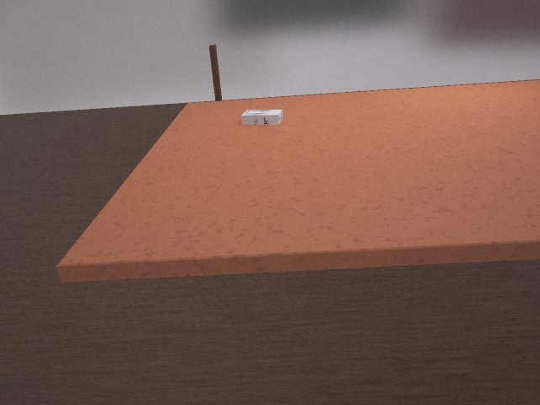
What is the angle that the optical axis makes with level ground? 26°
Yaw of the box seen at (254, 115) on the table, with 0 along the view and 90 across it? 76°
